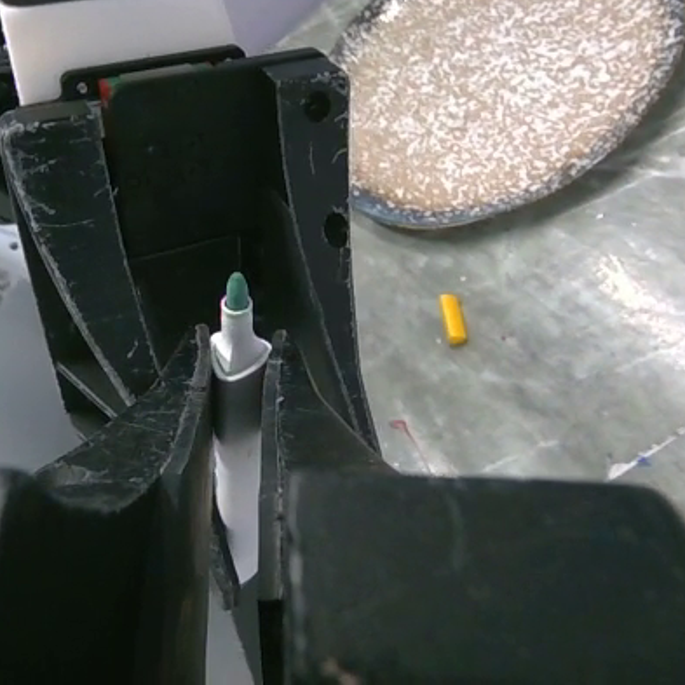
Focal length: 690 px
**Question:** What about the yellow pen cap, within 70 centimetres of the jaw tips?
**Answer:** Yes.

